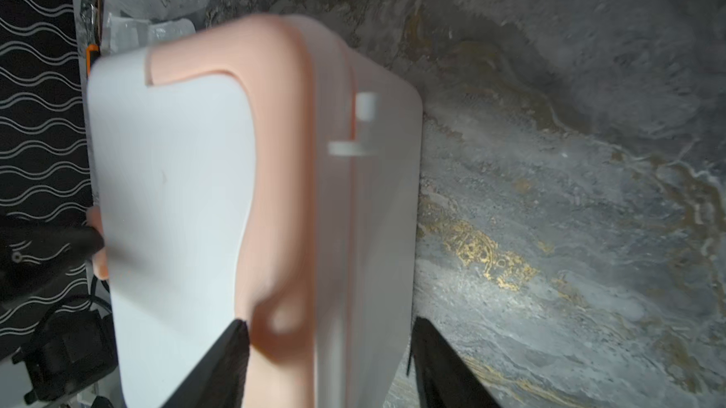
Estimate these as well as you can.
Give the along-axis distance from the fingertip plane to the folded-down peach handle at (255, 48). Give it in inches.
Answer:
Roughly 1.4 in.
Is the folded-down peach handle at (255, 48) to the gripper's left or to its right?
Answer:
Left.
